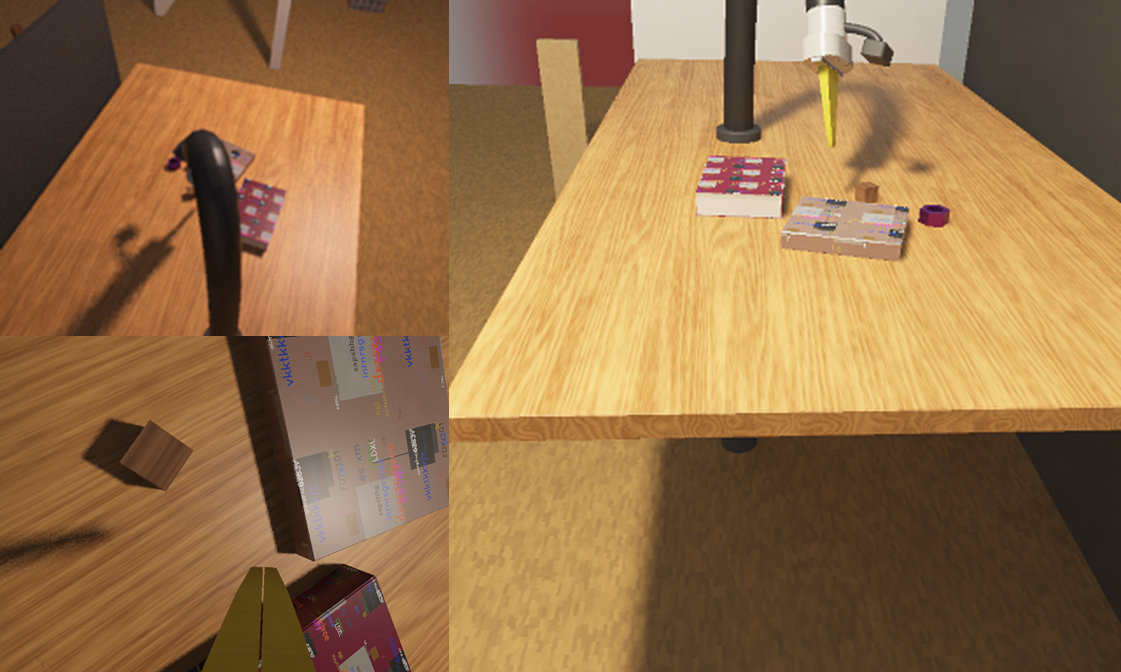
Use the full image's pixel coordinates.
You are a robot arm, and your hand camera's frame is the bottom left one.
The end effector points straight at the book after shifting 1.9 inches right and 3.8 inches down.
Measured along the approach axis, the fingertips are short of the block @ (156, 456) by 2.0 inches.
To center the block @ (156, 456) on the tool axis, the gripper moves 2.2 inches left and 1.4 inches up.
